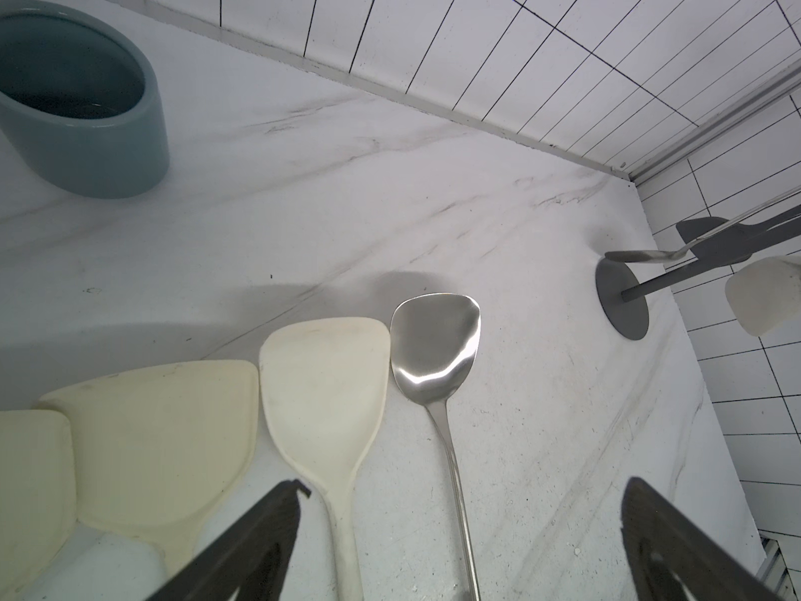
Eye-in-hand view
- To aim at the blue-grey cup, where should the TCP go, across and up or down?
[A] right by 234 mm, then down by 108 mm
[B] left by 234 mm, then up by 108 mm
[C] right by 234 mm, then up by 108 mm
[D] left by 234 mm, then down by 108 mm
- [B] left by 234 mm, then up by 108 mm
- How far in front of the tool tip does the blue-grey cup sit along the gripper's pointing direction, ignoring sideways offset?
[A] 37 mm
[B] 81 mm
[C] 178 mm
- [C] 178 mm
